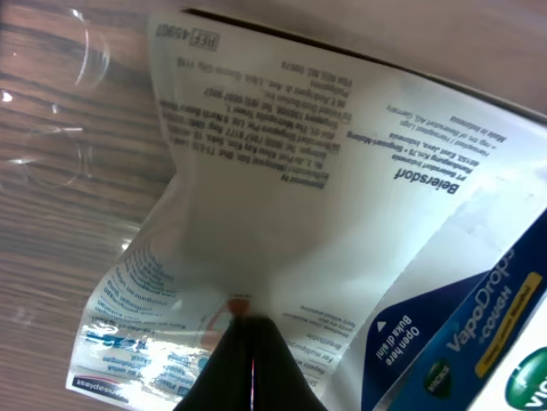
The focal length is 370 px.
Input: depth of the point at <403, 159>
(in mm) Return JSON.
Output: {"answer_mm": 105}
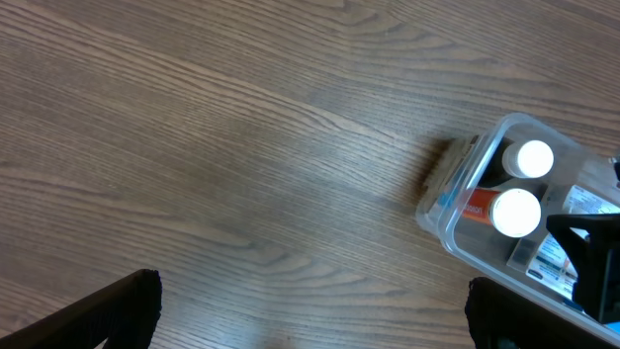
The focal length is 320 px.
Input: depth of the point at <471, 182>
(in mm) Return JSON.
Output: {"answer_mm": 241}
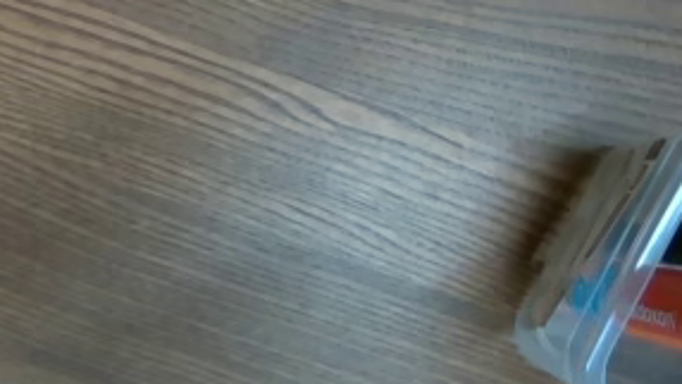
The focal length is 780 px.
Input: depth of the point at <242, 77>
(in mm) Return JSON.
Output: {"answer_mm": 352}
